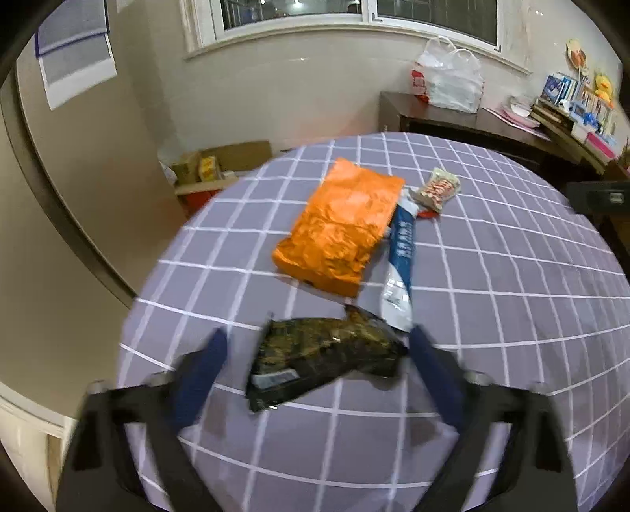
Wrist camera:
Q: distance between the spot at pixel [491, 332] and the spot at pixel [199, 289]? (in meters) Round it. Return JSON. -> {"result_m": 0.19}
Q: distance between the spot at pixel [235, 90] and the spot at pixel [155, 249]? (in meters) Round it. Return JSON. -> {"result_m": 0.76}
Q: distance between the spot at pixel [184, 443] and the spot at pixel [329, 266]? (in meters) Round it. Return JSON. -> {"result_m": 0.13}
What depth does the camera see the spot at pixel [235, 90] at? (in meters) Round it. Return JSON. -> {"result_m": 0.84}
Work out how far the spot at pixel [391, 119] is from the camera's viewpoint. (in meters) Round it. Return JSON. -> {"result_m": 0.67}
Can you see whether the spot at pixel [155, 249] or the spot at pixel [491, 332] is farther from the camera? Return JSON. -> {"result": "spot at pixel [155, 249]"}
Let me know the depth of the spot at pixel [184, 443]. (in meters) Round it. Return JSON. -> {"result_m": 0.09}
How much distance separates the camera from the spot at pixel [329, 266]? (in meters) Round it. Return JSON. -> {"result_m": 0.14}
